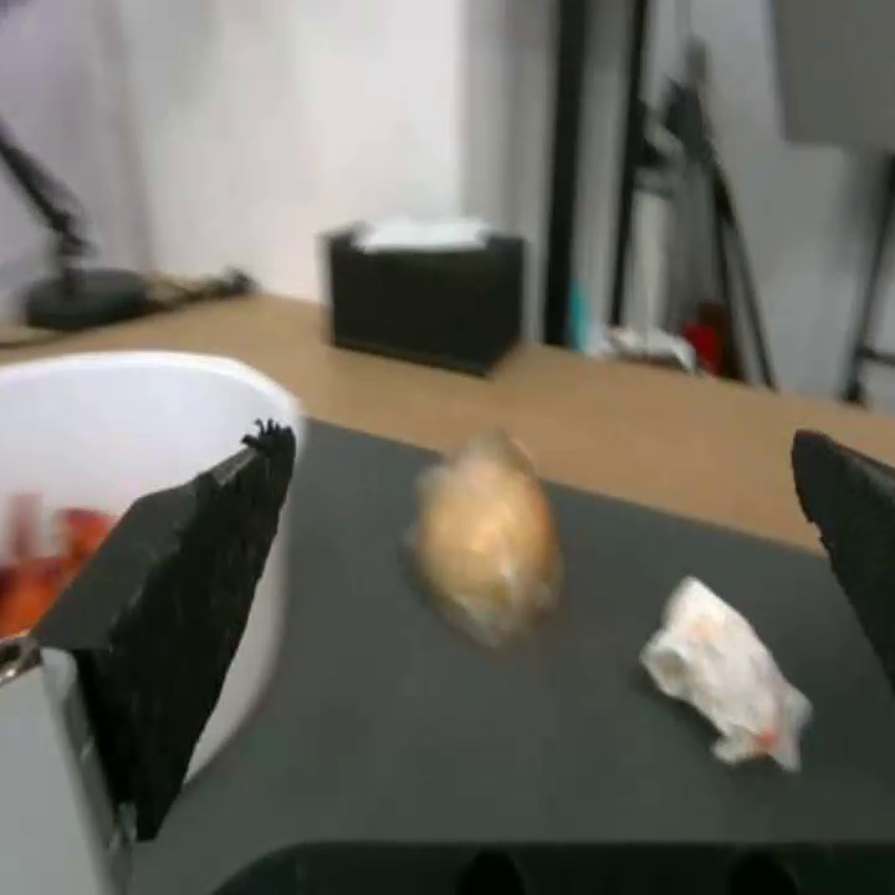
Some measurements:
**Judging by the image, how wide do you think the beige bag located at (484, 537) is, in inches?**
3.3 inches

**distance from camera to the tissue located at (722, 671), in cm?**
28.1 centimeters

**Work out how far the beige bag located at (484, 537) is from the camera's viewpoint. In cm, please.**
34.3 centimeters

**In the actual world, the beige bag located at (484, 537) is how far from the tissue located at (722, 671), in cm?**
13.5 centimeters

